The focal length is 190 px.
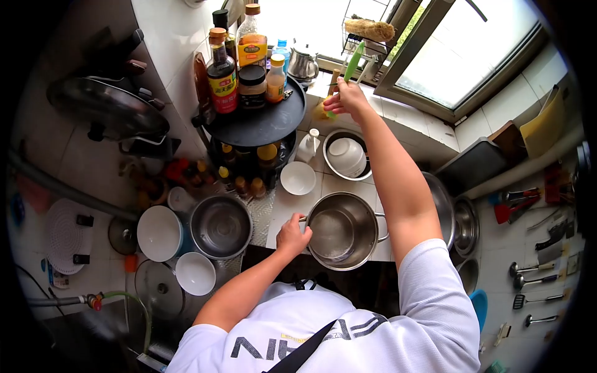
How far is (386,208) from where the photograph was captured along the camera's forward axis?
1.062ft

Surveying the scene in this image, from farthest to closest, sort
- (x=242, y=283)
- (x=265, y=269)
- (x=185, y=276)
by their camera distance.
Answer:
(x=185, y=276) → (x=265, y=269) → (x=242, y=283)

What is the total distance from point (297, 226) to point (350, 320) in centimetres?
32.7

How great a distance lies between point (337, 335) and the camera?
0.615ft

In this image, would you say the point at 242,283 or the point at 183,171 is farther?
the point at 183,171

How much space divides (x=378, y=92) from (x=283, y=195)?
54.7 cm

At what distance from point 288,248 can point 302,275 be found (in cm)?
87.2

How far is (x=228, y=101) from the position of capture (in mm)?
389

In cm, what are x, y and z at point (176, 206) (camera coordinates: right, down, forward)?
(-41.6, 5.7, 55.8)

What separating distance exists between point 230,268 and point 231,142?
1.484 ft

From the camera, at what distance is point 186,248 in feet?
1.92

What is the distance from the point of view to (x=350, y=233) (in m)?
0.71

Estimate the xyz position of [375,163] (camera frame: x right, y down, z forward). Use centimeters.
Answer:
(15.1, -5.3, 35.2)

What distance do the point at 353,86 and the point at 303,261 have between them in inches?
47.18

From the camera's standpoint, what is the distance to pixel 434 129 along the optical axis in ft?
2.27

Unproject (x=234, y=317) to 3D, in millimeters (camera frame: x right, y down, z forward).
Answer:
(-128, 255, 306)

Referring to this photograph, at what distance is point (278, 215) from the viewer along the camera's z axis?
0.69m

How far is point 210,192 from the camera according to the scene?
70.9 cm

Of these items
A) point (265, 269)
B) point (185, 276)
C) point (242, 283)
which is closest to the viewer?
point (242, 283)

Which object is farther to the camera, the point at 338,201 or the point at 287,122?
the point at 338,201

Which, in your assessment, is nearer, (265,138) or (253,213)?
(265,138)

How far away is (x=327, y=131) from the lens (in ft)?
2.36

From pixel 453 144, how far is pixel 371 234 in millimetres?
634
